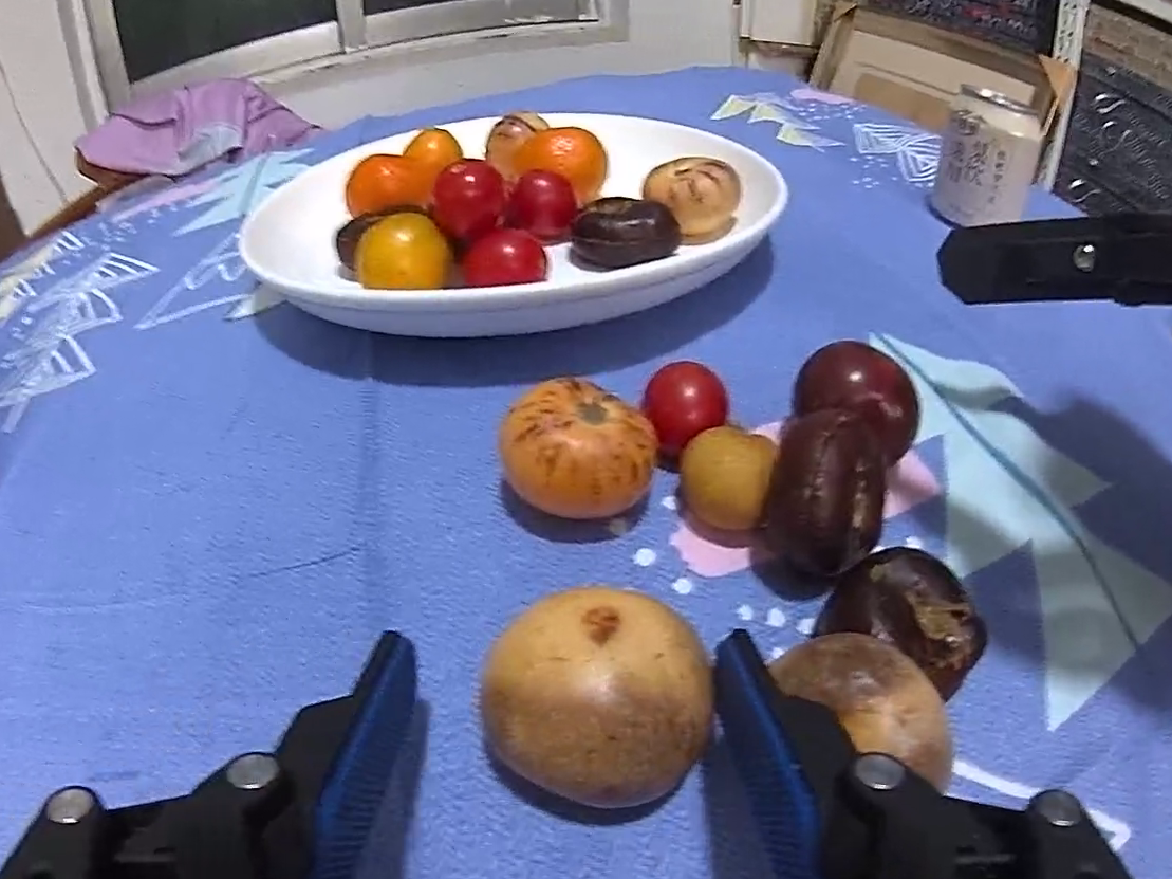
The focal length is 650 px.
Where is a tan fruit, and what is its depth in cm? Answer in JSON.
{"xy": [597, 696], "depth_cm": 10.5}
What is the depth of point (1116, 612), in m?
0.14
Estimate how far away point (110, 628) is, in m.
0.15
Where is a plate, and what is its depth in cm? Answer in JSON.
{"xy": [743, 239], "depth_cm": 21.3}
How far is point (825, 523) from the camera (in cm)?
14.0
